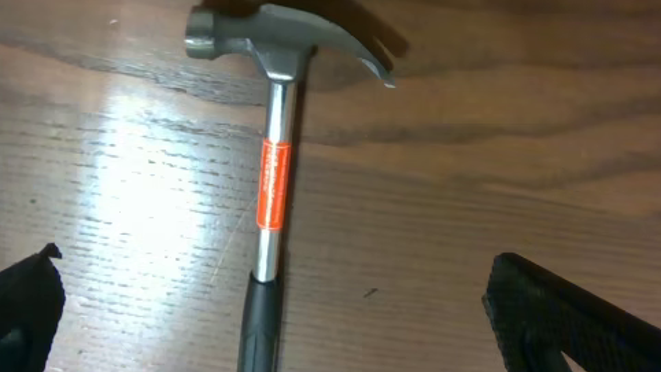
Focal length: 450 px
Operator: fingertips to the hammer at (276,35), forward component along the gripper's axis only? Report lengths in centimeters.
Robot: Along the tool axis, the hammer at (276,35) sits beyond the tool tip by 6.3 cm.
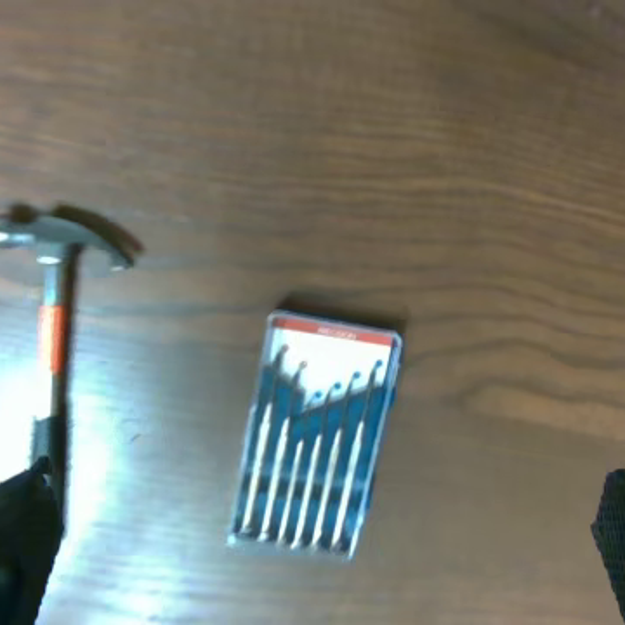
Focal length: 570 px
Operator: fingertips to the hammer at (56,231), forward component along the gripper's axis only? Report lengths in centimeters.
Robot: Along the tool axis, the hammer at (56,231) sits beyond the tool tip by 19.1 cm.
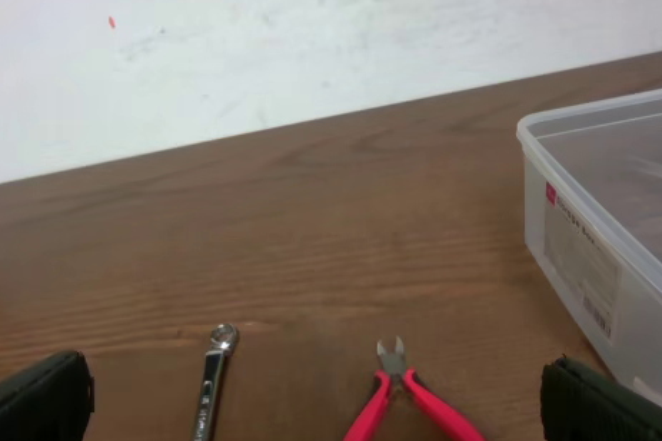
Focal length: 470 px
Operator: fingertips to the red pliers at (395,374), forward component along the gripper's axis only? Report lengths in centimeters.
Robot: Along the tool axis, the red pliers at (395,374) sits beyond the tool tip by 13.9 cm.
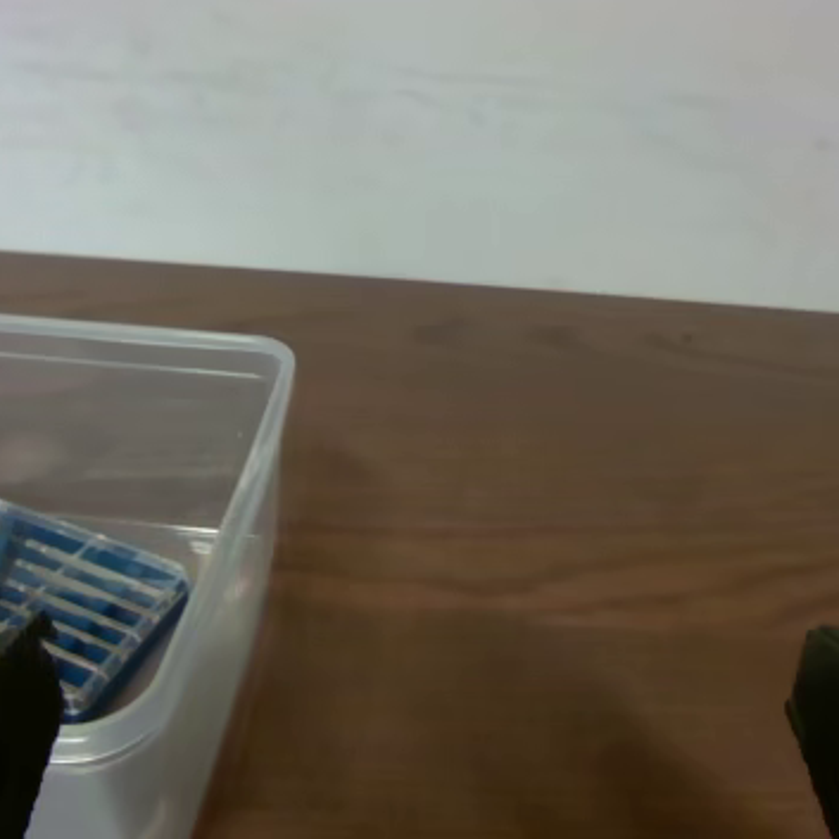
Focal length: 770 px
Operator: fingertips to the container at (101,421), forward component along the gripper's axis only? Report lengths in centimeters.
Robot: Along the tool axis, the container at (101,421) sits beyond the tool tip by 22.6 cm.
